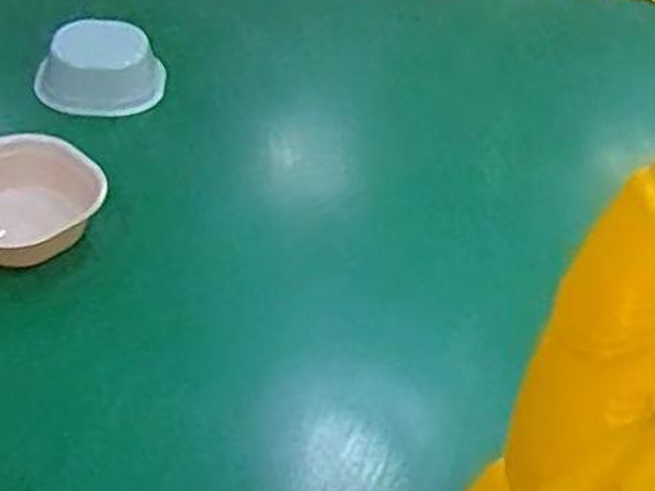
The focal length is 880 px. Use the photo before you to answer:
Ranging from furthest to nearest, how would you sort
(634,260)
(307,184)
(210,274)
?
(307,184) > (210,274) > (634,260)

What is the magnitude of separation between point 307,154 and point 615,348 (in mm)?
1162

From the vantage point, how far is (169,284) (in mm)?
1485

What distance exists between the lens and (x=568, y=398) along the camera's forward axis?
79.7 centimetres

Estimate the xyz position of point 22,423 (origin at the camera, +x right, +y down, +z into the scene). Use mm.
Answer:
(-488, 284, 1360)

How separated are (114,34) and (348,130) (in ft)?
1.79

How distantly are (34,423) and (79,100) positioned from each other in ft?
2.04

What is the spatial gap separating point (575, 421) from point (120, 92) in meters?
1.14

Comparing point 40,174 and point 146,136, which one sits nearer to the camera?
point 40,174

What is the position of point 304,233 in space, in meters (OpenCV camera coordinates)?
(-0.045, -0.023, 1.665)

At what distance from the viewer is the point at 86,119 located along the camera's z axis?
1.64m

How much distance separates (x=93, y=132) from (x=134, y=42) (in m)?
0.19

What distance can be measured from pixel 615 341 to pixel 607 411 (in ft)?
0.33

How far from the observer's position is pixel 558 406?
805mm

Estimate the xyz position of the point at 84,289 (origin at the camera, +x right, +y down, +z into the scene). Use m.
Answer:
(-0.408, 0.073, 1.441)

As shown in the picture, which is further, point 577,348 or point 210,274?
point 210,274

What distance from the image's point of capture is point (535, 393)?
0.81 m

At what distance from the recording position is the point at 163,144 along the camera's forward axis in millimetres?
1661

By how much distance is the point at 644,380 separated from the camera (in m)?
0.77

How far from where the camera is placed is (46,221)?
1.37 meters

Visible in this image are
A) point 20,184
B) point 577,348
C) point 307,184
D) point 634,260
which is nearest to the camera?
point 634,260

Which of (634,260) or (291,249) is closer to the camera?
(634,260)

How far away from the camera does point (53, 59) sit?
1.62 meters
